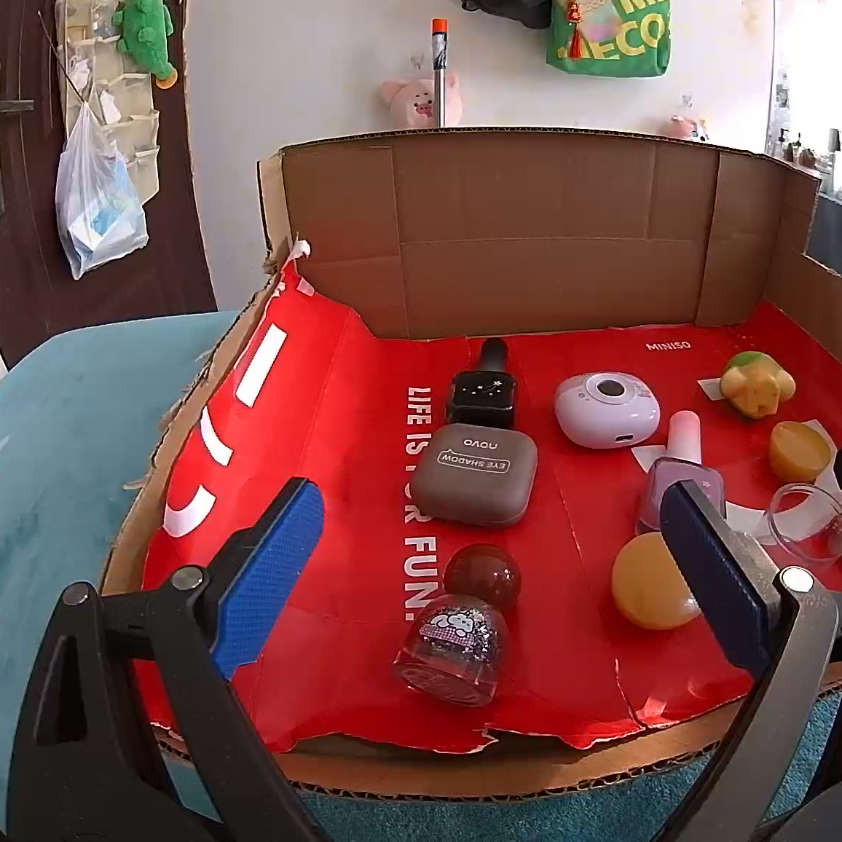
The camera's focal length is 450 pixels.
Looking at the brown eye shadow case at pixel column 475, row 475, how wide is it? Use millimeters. 47
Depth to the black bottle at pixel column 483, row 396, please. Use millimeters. 218
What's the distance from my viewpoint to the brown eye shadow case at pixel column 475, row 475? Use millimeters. 175
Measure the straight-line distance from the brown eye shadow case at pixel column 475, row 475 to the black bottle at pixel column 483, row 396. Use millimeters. 52
